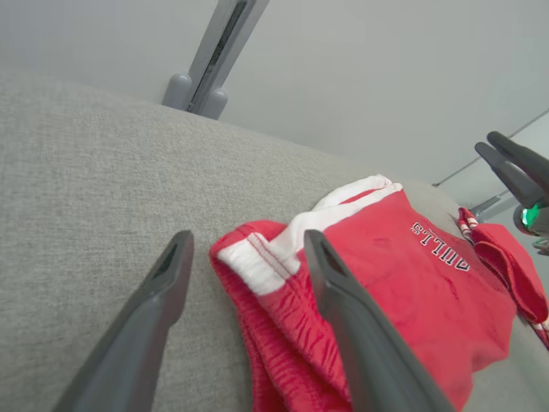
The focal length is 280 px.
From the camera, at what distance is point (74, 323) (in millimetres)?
95

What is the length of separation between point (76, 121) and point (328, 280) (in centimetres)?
17.3

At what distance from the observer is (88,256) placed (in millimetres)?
113

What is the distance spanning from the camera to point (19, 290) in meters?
0.091

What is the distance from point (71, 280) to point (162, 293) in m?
0.059

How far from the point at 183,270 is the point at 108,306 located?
0.046 meters

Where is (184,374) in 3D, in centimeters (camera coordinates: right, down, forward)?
(-3.6, 6.8, 10.7)

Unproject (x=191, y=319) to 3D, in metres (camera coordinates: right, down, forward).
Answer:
(-0.038, 0.052, 0.124)

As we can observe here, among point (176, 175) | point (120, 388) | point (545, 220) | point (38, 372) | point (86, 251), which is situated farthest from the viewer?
point (545, 220)

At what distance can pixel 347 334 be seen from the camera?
0.070 m

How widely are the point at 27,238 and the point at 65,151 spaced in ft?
0.190

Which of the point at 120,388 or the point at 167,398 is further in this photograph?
the point at 167,398

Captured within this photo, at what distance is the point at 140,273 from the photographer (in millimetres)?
122

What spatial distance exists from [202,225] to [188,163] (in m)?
0.056

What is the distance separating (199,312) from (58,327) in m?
0.056

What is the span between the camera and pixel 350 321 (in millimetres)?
71

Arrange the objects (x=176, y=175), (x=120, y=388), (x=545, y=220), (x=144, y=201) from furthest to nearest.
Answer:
1. (x=545, y=220)
2. (x=176, y=175)
3. (x=144, y=201)
4. (x=120, y=388)

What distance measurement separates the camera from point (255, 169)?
0.247 m

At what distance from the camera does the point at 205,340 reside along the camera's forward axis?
0.121m

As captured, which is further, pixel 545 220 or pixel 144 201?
pixel 545 220

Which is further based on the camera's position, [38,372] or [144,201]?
[144,201]

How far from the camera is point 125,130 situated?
0.596 ft

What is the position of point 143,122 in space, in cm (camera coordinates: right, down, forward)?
(-9.5, -6.1, 20.0)
